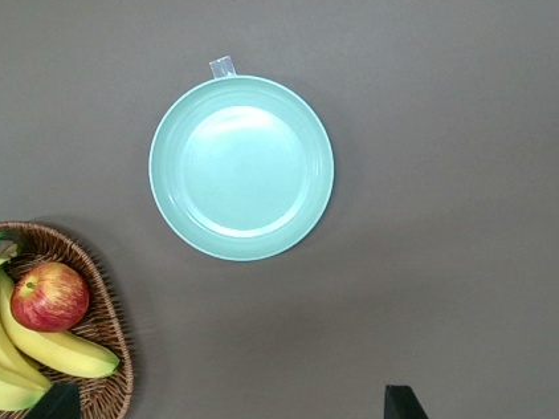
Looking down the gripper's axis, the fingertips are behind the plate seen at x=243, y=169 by 410 millimeters.
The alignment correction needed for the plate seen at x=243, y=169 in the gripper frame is 16 millimeters to the left and 63 millimeters up.
